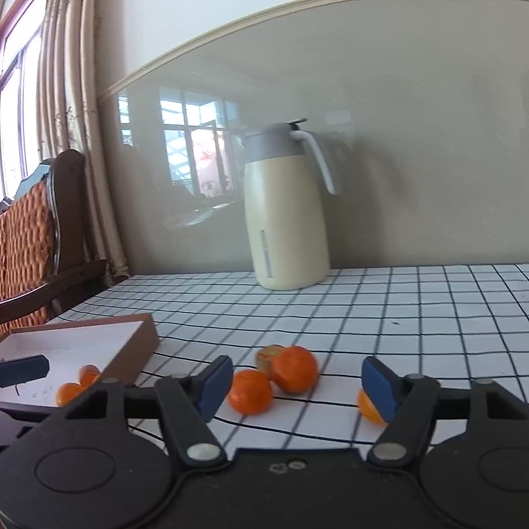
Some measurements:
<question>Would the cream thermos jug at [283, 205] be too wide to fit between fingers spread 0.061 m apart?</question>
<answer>Yes.</answer>
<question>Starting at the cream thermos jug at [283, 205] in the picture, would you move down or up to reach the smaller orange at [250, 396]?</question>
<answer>Down.</answer>
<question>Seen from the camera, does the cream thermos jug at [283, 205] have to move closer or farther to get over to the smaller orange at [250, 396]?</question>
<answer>Closer.</answer>
